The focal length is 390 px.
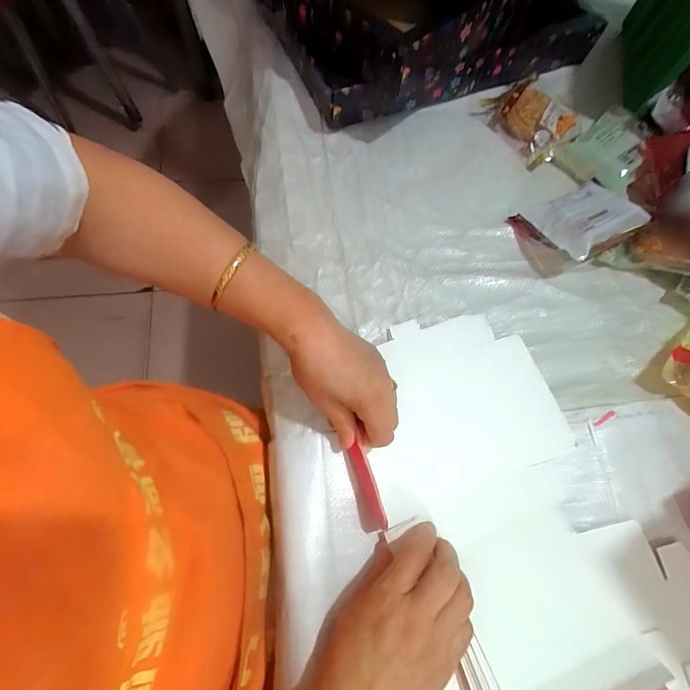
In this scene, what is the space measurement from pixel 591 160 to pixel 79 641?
2.084ft

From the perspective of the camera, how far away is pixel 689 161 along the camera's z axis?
0.43 metres

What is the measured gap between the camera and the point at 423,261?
0.46m

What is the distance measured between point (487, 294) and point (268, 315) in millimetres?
265

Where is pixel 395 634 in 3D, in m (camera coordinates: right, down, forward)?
(0.036, 0.207, 0.278)

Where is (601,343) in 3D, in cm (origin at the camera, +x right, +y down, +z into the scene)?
(28.7, -0.1, 43.4)

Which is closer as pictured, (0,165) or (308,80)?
(0,165)

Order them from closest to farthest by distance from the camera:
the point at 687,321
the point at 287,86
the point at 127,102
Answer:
1. the point at 687,321
2. the point at 287,86
3. the point at 127,102

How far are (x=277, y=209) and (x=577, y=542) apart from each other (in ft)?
1.58

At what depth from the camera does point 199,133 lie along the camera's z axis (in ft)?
5.33

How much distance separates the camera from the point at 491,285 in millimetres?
452

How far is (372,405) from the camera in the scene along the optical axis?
1.081ft

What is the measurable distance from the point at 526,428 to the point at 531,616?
16.7 centimetres

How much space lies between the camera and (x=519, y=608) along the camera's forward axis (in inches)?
13.61

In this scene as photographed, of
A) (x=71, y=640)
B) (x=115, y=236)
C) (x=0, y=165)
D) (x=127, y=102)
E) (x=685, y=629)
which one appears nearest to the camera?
(x=71, y=640)

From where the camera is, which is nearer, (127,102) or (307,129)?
(307,129)

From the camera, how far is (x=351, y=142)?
53.2 centimetres

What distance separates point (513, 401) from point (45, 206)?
1.399 ft

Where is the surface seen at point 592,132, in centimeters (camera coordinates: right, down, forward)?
(31.7, -27.1, 49.6)

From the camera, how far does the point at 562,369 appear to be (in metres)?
0.43

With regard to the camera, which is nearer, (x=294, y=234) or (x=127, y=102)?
(x=294, y=234)

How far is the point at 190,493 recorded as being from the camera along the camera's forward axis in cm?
29.7

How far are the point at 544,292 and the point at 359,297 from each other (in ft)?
0.70
